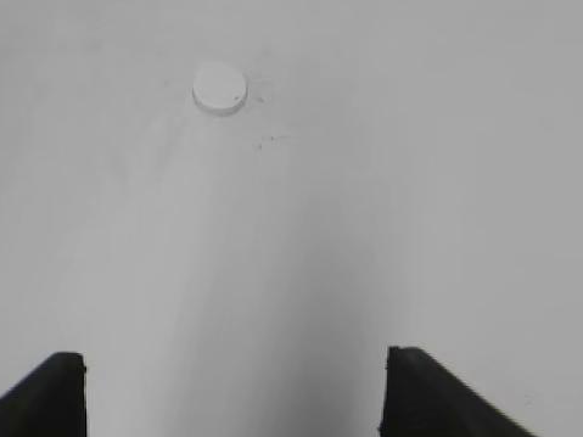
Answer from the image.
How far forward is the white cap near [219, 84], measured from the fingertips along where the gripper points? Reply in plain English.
Projected onto the approach axis, the distance from the fingertips to the white cap near [219, 84] comes to 33.8 cm.

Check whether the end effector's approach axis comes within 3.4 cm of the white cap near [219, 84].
Yes

